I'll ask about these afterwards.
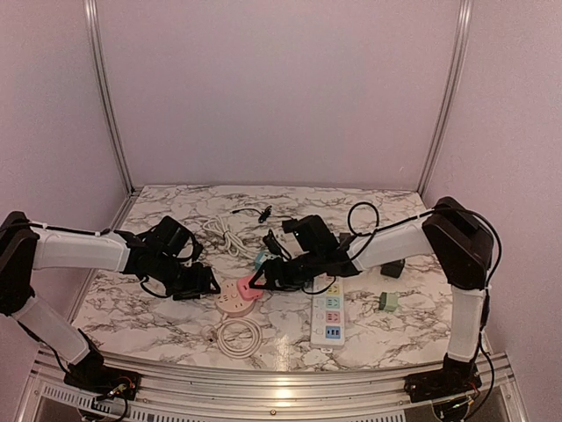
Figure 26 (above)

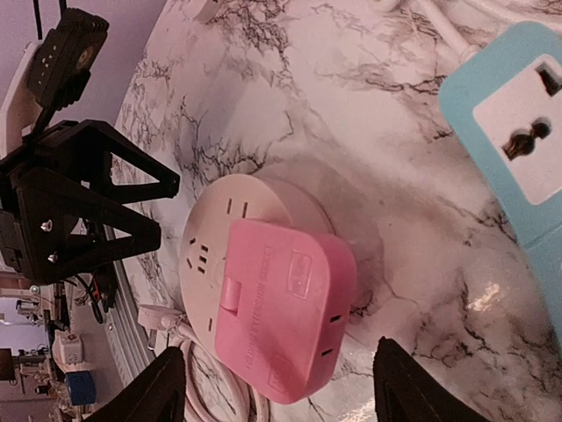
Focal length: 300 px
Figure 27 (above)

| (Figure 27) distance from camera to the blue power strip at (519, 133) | 6.3 cm |
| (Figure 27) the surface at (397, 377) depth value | 7.6 cm |
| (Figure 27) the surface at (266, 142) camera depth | 18.1 cm |
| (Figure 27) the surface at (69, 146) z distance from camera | 15.7 cm |
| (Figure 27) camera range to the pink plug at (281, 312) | 9.8 cm |
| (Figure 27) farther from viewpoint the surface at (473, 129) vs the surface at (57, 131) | the surface at (57, 131) |
